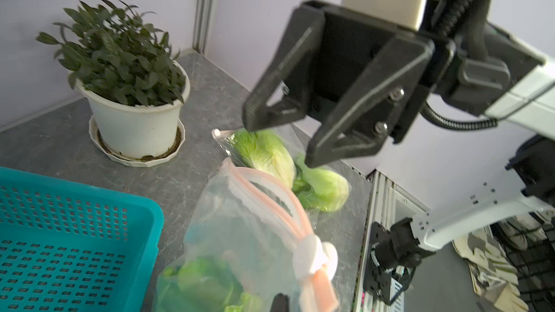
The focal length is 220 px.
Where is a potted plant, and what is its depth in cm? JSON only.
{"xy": [128, 75], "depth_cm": 33.2}
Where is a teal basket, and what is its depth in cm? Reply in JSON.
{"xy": [62, 240], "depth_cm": 33.2}
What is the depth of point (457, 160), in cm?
67.8
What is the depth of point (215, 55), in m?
0.737
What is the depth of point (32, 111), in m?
0.418
